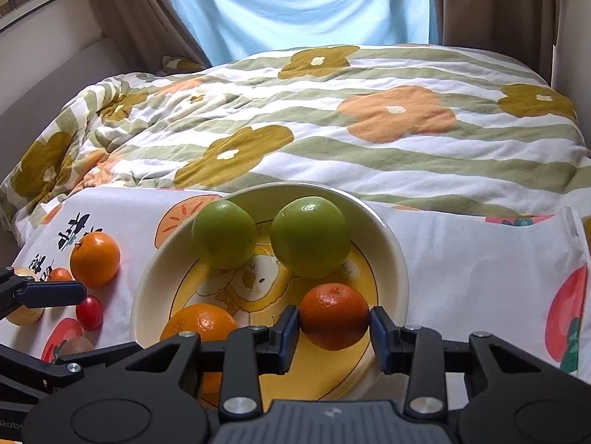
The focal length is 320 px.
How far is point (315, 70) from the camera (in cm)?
95.5
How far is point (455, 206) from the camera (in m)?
0.485
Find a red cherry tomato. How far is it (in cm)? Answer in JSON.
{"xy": [89, 313], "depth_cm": 22.7}
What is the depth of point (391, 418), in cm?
5.4
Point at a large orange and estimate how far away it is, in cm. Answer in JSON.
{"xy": [200, 322], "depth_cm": 17.0}
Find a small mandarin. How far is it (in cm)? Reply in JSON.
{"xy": [334, 314], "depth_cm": 13.5}
